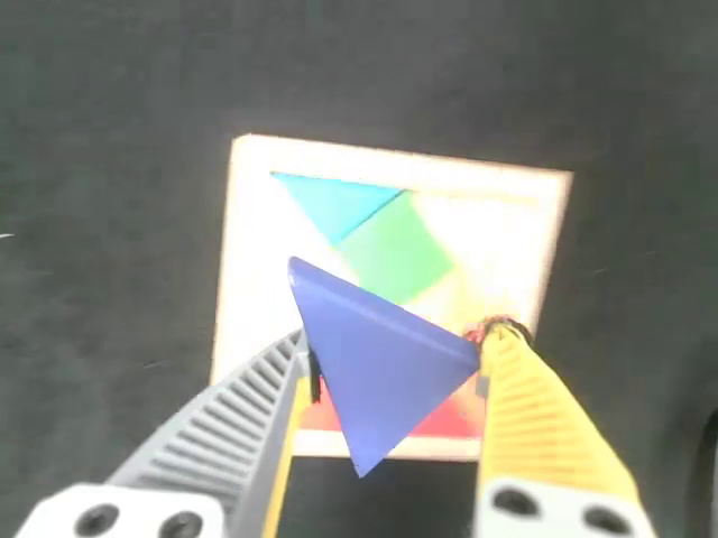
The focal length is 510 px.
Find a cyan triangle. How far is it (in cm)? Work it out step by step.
Location: (338, 206)
Opposite edges: (329, 241), (337, 181)
Size in pixels = √((337 − 329)² + (241 − 181)²) = 61 px
True size ≈ 2.2 cm
Distance = focal length × true size ÷ size in pixels = 510 × 2.2 ÷ 61 = 18.4 cm
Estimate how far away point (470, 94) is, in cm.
17.9
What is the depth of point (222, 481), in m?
0.081
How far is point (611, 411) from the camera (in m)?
0.220
